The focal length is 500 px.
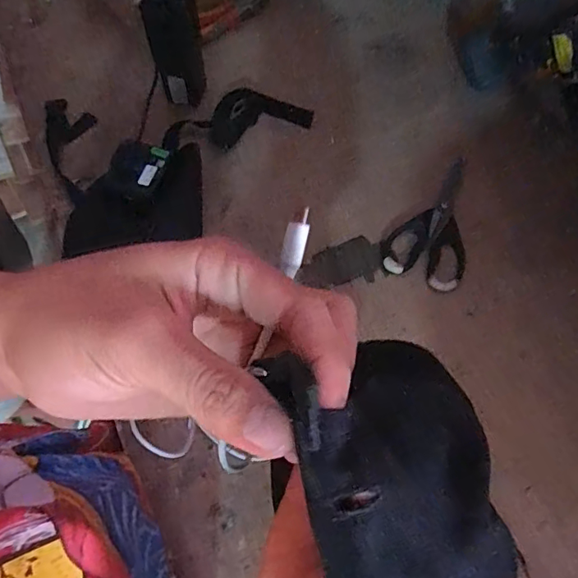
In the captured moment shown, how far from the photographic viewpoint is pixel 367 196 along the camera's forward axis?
0.68 meters

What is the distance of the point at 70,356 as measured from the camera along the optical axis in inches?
6.28

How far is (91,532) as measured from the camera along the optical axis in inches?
11.58

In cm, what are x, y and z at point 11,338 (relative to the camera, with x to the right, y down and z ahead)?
(-9.8, 1.8, 17.5)

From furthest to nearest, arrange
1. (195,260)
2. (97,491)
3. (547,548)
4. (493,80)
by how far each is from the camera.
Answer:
1. (493,80)
2. (547,548)
3. (97,491)
4. (195,260)

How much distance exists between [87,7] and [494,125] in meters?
0.70

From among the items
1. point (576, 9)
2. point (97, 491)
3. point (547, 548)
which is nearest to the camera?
point (97, 491)

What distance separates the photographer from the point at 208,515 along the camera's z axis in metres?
0.50

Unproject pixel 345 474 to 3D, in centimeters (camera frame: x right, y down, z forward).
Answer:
(1.6, 5.2, 13.9)

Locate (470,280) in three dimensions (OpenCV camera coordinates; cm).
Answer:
(22.4, -1.1, 61.3)

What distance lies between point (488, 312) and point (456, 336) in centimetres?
5.1

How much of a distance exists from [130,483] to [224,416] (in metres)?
0.35

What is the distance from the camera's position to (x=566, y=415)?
1.814 feet

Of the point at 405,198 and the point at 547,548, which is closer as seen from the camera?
the point at 547,548

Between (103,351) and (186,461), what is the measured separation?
399mm

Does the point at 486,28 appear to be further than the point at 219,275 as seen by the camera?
Yes

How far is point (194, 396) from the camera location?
156 millimetres

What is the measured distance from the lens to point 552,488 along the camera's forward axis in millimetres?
517

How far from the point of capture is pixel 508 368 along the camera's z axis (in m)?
0.57

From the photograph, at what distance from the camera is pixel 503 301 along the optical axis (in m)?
0.60

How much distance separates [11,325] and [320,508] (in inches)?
4.84

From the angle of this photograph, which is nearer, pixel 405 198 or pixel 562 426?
pixel 562 426

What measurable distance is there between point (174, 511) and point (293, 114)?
554mm
